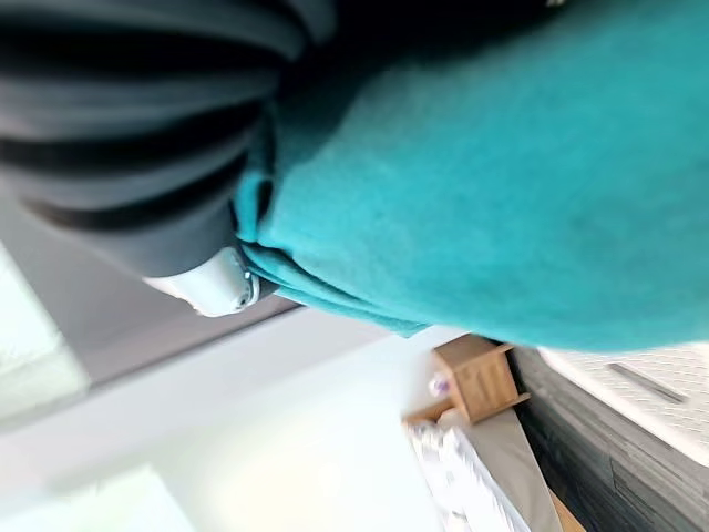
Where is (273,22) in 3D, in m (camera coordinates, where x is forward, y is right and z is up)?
(0.053, -0.012, 0.041)

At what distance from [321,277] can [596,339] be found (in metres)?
0.06

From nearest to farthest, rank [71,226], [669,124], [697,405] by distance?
[669,124] → [71,226] → [697,405]

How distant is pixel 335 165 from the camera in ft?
0.21

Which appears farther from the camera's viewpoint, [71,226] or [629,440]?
[629,440]

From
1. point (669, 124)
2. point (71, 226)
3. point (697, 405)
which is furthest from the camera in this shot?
point (697, 405)

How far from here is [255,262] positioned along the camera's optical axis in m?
0.10

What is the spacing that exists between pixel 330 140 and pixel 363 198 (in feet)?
0.04

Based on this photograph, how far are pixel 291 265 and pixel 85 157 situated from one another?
4.8 centimetres

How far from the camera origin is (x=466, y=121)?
51 mm

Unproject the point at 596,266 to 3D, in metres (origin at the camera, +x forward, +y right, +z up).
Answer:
(0.052, 0.039, 0.002)

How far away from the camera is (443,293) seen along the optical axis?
0.07 meters

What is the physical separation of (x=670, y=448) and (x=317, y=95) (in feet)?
4.74

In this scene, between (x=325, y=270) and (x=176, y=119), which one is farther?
(x=325, y=270)

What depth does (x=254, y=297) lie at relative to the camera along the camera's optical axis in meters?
0.11

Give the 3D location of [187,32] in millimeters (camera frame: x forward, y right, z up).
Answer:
(49, -23, 36)

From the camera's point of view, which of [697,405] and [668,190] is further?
[697,405]

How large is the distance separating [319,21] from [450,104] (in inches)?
1.08

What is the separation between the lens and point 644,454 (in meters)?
1.07

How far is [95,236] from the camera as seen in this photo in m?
0.07

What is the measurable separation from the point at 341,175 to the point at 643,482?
5.277 ft

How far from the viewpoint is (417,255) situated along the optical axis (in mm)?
68

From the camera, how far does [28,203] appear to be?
0.06 metres
